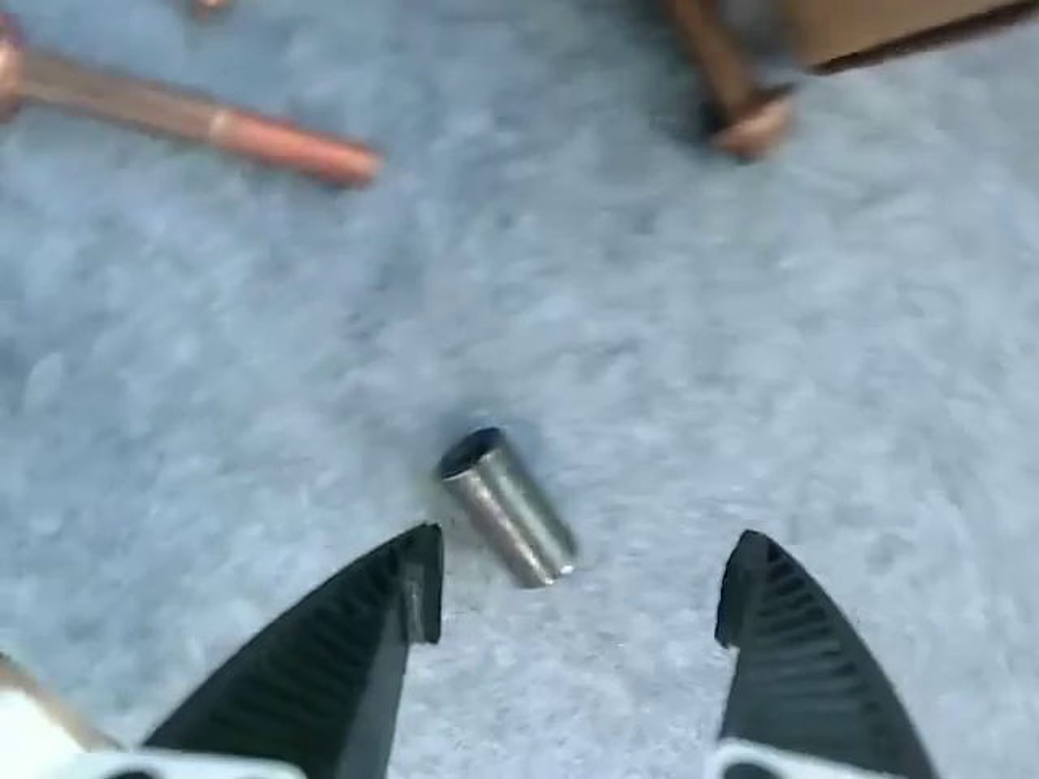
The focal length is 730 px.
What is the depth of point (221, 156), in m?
0.146
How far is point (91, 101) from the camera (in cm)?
13.4
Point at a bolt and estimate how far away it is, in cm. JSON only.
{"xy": [179, 111], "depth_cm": 13.5}
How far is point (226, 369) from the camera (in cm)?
15.7
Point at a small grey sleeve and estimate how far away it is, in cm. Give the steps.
Location: (507, 507)
Edges: (459, 440), (556, 580)
Apparent size = sqrt((556 - 459)^2 + (580 - 440)^2) = 170 px
Physical size: about 4.0 cm
Distance = focal length * physical size / apparent size = 730 * 4.0 / 170 = 17.2 cm
